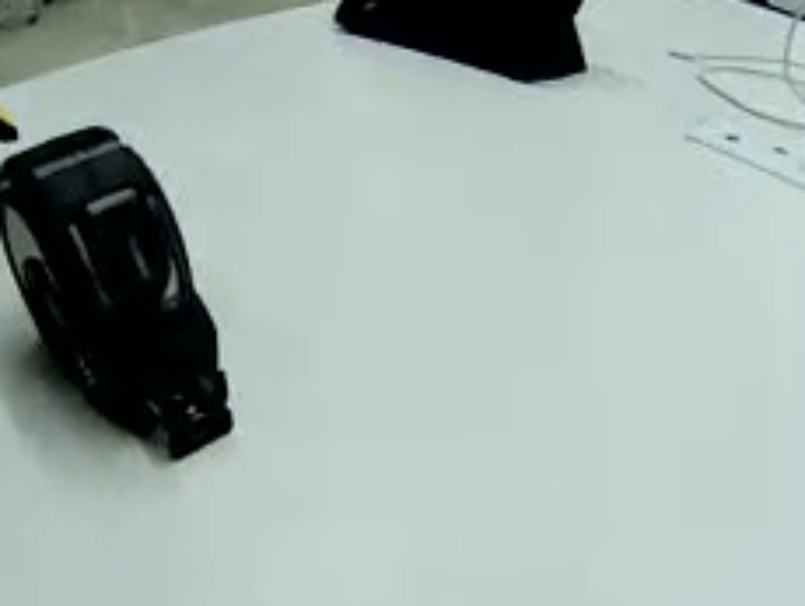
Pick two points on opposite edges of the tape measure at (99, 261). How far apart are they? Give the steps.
Physical size ≈ 11.0 cm
Edges: (54, 137), (170, 453)
Apparent size = √((170 − 54)² + (453 − 137)²) = 337 px
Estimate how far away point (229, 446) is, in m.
0.237
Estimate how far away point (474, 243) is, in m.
0.327
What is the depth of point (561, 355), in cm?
26.3
